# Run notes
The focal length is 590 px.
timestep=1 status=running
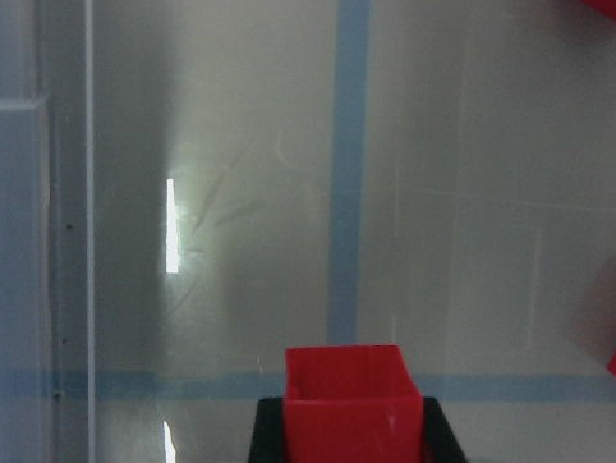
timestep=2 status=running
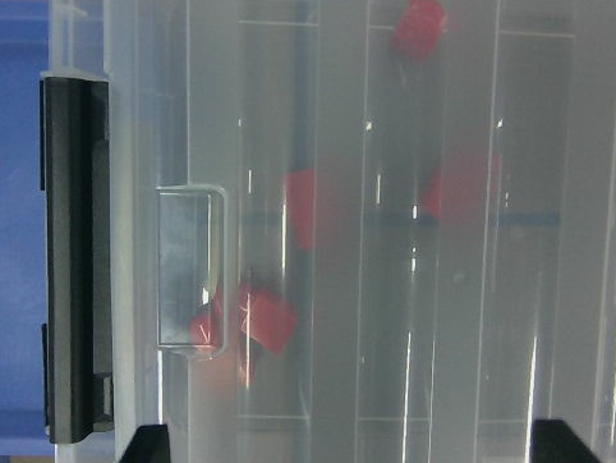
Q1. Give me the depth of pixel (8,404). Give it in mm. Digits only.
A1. 468

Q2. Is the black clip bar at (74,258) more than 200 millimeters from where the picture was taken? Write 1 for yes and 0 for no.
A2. 1

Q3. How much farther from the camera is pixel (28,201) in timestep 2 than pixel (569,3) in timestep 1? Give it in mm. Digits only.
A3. 264

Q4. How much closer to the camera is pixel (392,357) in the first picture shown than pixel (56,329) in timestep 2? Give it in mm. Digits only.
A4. 125

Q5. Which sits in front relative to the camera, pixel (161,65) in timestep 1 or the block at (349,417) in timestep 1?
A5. block at (349,417) in timestep 1

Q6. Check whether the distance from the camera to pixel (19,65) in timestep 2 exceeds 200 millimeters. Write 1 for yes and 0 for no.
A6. 1

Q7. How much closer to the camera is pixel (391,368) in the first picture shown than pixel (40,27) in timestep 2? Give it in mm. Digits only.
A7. 256

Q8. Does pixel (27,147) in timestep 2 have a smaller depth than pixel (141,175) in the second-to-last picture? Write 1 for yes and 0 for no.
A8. 0

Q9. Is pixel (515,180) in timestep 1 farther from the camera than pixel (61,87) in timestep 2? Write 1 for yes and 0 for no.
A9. 0

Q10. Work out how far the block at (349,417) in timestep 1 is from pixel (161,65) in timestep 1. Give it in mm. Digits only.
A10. 116

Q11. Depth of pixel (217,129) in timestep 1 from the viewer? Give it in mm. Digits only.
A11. 184

